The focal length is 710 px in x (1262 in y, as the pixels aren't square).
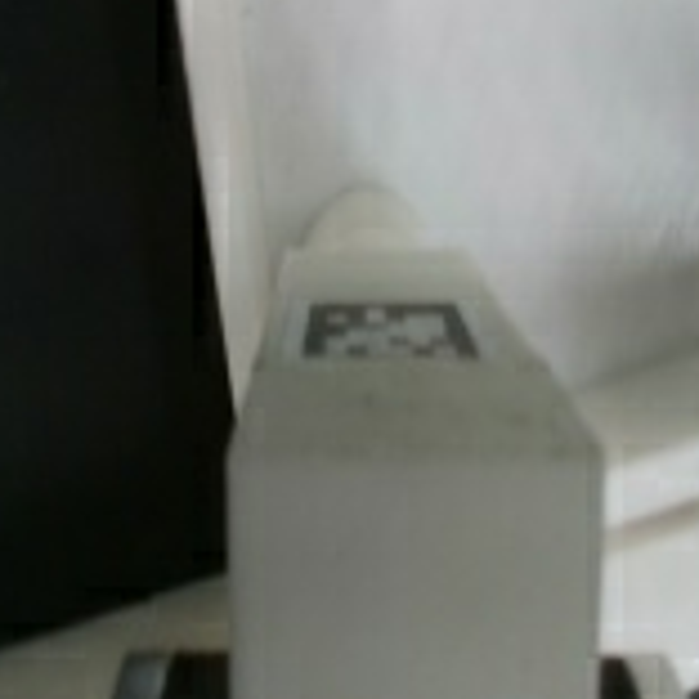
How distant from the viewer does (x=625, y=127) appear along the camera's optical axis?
0.15 m

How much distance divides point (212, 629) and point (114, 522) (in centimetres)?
2.8

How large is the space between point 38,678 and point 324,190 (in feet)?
0.29

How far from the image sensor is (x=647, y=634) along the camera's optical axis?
0.14 metres

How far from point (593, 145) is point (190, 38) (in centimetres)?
8.5

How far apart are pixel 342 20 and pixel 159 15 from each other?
0.123ft

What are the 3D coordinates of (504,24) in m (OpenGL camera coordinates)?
(0.032, 0.037, -0.145)

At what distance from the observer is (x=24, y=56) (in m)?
0.14

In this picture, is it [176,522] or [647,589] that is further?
[176,522]

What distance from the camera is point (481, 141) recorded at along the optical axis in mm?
149

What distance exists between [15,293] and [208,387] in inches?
1.68

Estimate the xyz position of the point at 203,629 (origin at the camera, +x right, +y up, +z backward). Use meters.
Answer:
(-0.032, -0.035, -0.155)

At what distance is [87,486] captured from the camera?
6.35 inches

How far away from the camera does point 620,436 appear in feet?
0.46

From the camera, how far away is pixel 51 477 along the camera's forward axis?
0.16 metres

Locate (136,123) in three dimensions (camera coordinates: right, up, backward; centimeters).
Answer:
(-4.4, 2.7, -14.7)

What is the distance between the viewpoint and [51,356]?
15.6cm

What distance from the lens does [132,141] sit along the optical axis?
14.8cm

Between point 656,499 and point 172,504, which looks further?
point 172,504

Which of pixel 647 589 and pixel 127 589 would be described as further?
pixel 127 589
